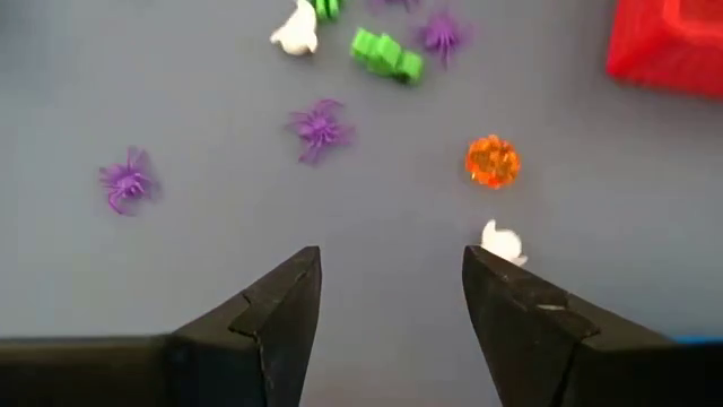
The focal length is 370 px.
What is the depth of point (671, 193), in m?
0.17
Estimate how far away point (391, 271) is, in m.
0.17
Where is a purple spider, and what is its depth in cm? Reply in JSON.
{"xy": [127, 180], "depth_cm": 18.3}
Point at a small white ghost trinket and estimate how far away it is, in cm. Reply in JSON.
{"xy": [501, 243], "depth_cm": 16.2}
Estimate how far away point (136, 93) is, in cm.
18.9
